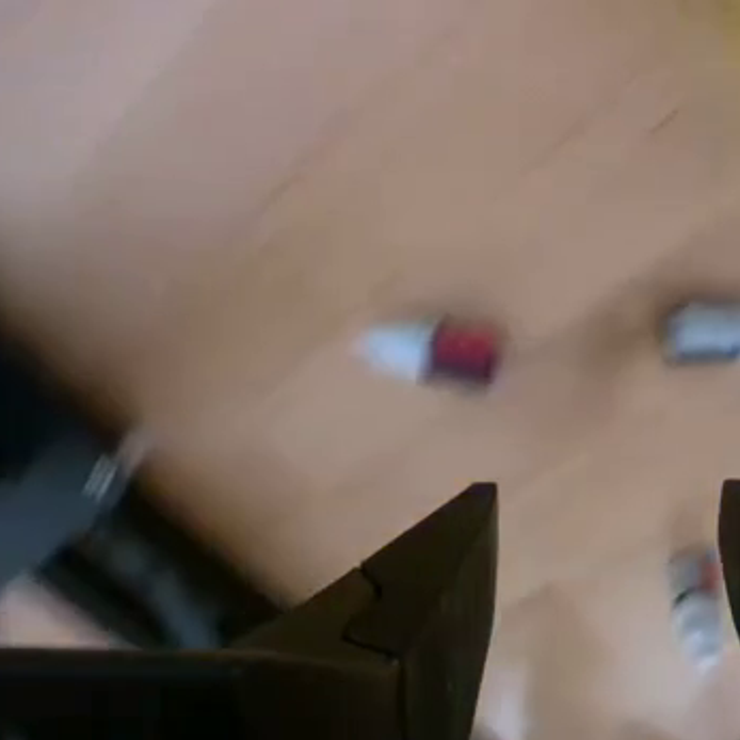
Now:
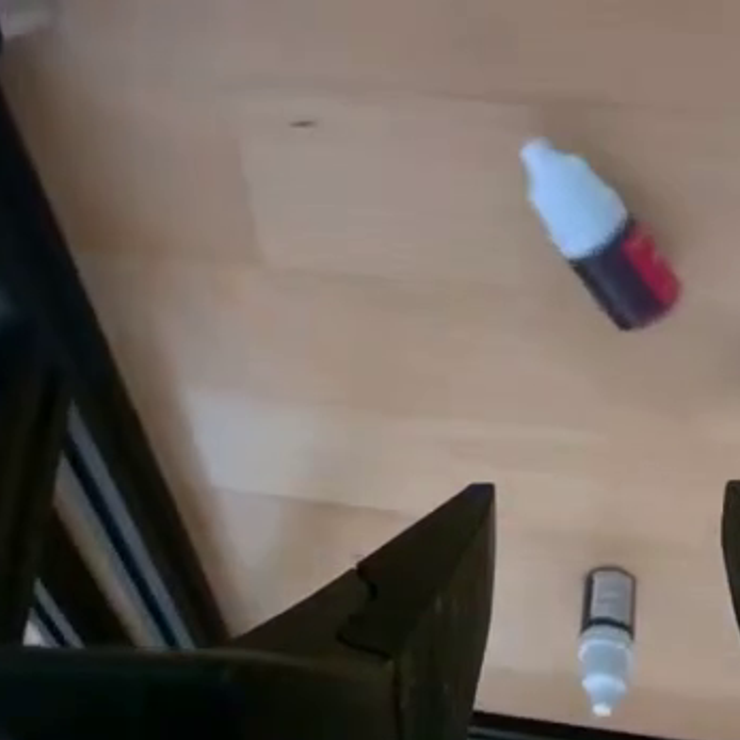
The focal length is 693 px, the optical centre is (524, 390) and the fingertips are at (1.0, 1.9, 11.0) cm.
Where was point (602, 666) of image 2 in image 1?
[697, 625]
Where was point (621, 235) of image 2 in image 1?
[435, 340]
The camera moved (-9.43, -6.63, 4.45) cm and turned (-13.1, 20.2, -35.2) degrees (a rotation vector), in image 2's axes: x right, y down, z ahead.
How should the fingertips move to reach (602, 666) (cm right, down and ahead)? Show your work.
Match in image 1: (697, 625)
Lens distortion: small
With the camera's turn undone = (697, 625) rotated by (13.1, -20.2, 35.2) degrees = (348, 448)
Shift in x = 348 - 602 = -254 px
Pixels from centre = 348 - 524 = -176 px
Depth = (focal length * move right - pixels from centre * move ahead) / shift = (693 * (-9.43) - (-176) * 4.45) / (-254) = (-6534.99 - (-783.2)) / (-254) = -5751.79 / (-254) = 22.6 cm
Right of the camera = (x - centre x) * depth / focal length = (602 - 524) * 22.6 / 693 = 2.5 cm
Down from the camera = (y - centre y) * depth / focal length = (666 - 390) * 22.6 / 693 = 9.0 cm
Offset = (right, down, depth) - fingertips = (2.5, 9.0, 22.6) - (1.0, 1.9, 11.0) = (1.5, 7.1, 11.6) cm
Would the fingertips close on that exact spot? no
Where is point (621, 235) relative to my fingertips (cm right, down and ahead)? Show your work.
Match in image 1: (435, 340)
Lens distortion: small
With the camera's turn undone = (435, 340) rotated by (13.1, -20.2, 35.2) degrees = (275, 38)
Shift in x = 275 - 621 = -346 px
Pixels from centre = 275 - 524 = -249 px
Depth = (focal length * move right - pixels from centre * move ahead) / shift = (693 * (-9.43) - (-249) * 4.45) / (-346) = (-6534.99 - (-1108.05)) / (-346) = -5426.94 / (-346) = 15.7 cm
Right of the camera = (x - centre x) * depth / focal length = (621 - 524) * 15.7 / 693 = 2.2 cm
Down from the camera = (y - centre y) * depth / focal length = (235 - 390) * 15.7 / 693 = -3.5 cm
Offset = (right, down, depth) - fingertips = (2.2, -3.5, 15.7) - (1.0, 1.9, 11.0) = (1.2, -5.4, 4.7) cm
Would the fingertips close on that exact spot? no
